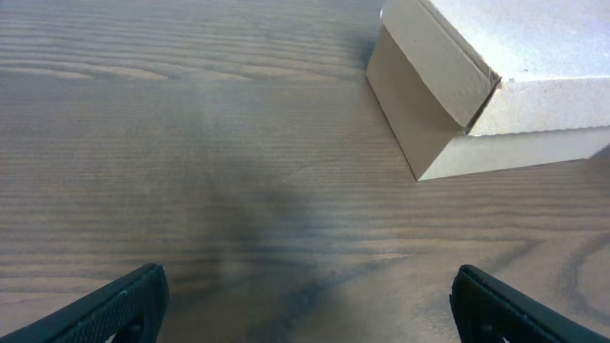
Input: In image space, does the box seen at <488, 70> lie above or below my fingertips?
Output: above
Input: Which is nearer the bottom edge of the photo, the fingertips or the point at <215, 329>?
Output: the point at <215, 329>
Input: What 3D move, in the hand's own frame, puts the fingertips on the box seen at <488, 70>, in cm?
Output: 10.1 to the right, 4.7 up, 10.8 forward
